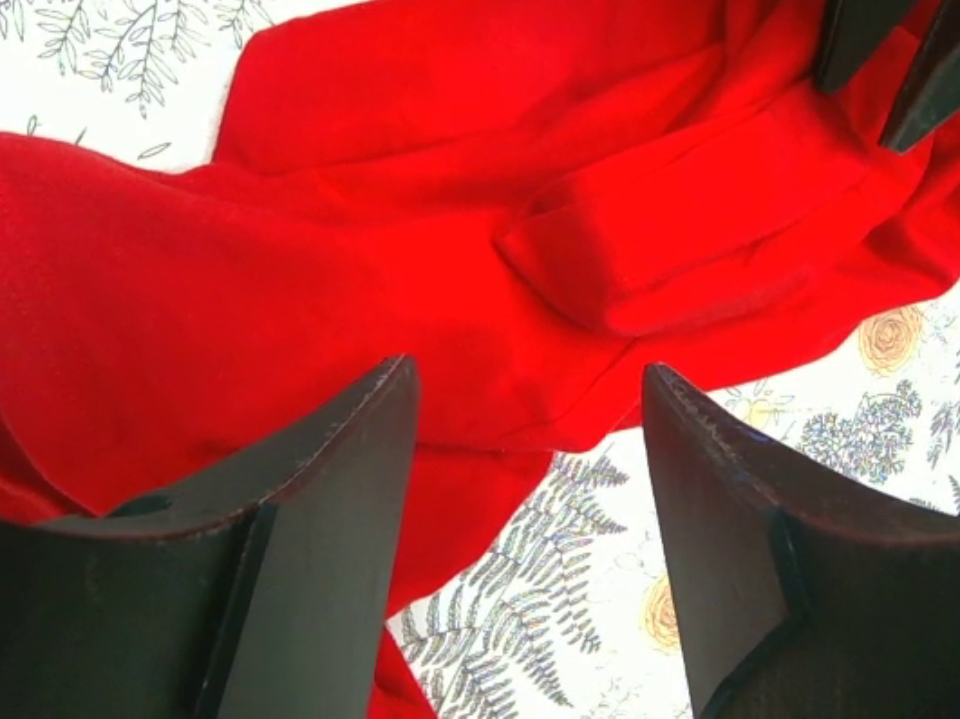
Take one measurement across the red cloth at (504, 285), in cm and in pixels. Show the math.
Real size ≈ 13.7 cm
Opposite edges: (365, 5), (585, 448)
Size in pixels = √((585 - 365)² + (448 - 5)²) = 495 px
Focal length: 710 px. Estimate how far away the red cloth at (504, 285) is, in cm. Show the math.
Depth = focal length · real size / size in pixels = 710 · 13.7 / 495 = 19.7 cm
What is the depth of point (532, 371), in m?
0.189
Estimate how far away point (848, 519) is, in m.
0.070
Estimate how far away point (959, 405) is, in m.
0.334
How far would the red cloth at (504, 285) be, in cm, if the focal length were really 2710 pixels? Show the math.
Depth = focal length · real size / size in pixels = 2710 · 13.7 / 495 = 75.0 cm
